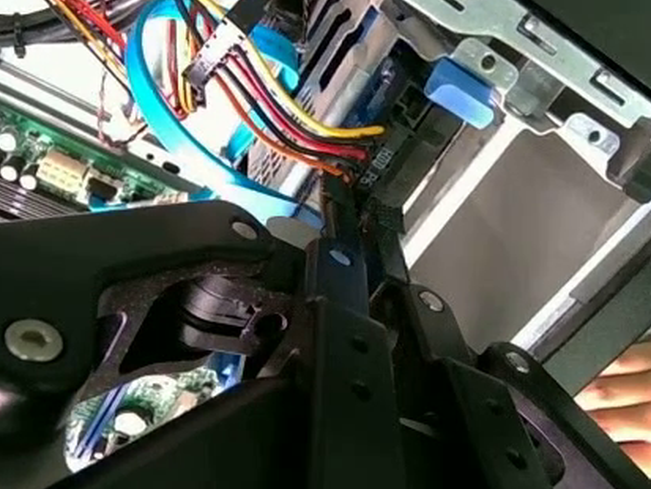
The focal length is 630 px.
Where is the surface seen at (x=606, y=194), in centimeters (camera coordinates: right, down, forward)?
(8.2, -1.4, 18.4)

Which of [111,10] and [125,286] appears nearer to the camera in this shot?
[125,286]

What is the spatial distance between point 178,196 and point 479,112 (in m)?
0.197

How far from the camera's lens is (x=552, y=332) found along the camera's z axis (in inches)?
6.99

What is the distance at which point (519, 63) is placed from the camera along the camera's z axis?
0.152 meters

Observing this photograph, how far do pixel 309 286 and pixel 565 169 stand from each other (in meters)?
0.148

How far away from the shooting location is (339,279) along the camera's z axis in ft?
0.373

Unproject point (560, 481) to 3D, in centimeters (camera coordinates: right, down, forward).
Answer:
(3.9, 4.0, 10.3)

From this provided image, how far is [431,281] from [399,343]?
166 mm

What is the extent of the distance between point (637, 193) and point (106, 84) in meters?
0.230

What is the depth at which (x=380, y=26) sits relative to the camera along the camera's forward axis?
16.8 centimetres

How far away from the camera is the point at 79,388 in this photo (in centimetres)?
6.8

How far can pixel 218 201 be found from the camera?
0.379ft

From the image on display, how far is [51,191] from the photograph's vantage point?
300 mm

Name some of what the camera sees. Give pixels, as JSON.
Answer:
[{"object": "flat blue cable", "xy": [147, 92]}]

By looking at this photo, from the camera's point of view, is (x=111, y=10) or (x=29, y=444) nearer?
(x=29, y=444)

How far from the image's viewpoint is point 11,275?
0.075 metres

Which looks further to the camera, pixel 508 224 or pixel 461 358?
pixel 508 224
